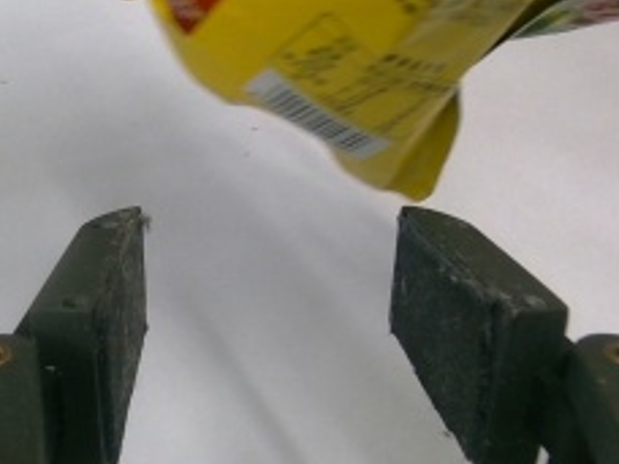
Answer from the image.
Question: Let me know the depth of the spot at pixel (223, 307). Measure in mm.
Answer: 194 millimeters

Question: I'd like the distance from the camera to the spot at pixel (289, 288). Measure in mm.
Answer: 198 millimeters

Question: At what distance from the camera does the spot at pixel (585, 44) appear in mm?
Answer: 275 millimeters

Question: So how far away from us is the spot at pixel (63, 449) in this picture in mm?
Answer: 72 millimeters

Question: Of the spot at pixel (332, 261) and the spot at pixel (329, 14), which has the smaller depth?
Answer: the spot at pixel (329, 14)

